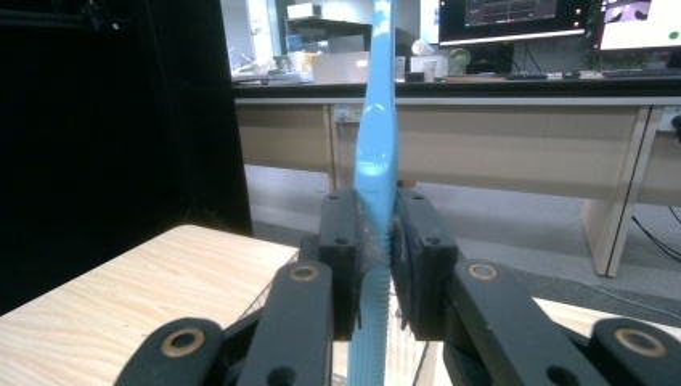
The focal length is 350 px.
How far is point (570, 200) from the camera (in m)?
2.002
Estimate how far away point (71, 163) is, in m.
1.083
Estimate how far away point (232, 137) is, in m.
1.297
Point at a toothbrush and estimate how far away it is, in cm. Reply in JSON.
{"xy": [376, 140], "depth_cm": 9.8}
